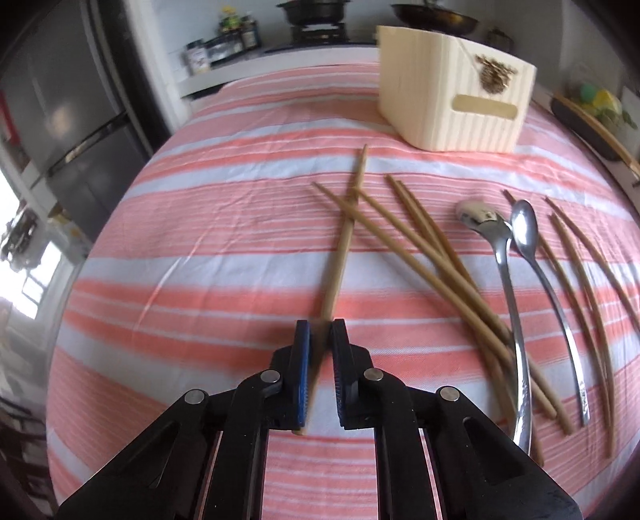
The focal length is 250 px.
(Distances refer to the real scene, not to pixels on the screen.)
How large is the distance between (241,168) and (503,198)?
24.7cm

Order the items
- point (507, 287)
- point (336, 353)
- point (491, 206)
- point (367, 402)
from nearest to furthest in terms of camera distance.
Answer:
point (367, 402) < point (336, 353) < point (507, 287) < point (491, 206)

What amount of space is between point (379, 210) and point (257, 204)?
3.71 inches

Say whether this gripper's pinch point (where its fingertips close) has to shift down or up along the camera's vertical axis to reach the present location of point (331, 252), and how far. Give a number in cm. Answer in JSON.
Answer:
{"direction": "up", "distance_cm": 4.3}

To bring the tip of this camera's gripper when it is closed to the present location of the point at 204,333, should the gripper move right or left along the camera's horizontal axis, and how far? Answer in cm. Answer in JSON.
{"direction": "left", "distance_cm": 6.7}

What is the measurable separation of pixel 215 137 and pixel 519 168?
37.6 cm

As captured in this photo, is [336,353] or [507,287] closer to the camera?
[336,353]

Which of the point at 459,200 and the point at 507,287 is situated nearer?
the point at 507,287

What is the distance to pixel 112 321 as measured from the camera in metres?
0.14

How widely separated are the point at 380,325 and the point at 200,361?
0.337ft

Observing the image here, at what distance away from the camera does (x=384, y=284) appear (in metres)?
0.14

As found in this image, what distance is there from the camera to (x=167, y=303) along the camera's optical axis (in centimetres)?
14.5

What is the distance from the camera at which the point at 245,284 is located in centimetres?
14.8

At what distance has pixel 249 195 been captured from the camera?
19.5cm

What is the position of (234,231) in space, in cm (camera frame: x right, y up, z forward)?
(-6.2, 2.5, 17.5)

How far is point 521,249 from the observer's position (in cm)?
13.5

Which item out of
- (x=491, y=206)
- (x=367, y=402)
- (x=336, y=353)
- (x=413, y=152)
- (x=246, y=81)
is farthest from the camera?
(x=246, y=81)

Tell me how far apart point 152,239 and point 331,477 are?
0.22 metres

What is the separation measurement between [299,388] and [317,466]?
0.182ft

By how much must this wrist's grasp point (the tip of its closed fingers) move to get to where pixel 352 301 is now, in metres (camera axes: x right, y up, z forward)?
(0.019, 0.015, 0.004)

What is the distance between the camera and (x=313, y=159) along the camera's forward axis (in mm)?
214

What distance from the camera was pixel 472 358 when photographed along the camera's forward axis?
0.351 feet

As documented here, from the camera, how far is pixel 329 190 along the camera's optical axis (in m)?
0.19

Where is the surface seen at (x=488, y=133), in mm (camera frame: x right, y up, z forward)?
(181, 139, 189)

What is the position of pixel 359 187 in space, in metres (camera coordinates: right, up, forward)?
(0.032, 0.060, 0.184)

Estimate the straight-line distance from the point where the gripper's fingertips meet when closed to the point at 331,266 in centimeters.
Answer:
3.9

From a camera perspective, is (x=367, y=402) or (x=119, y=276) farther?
(x=119, y=276)
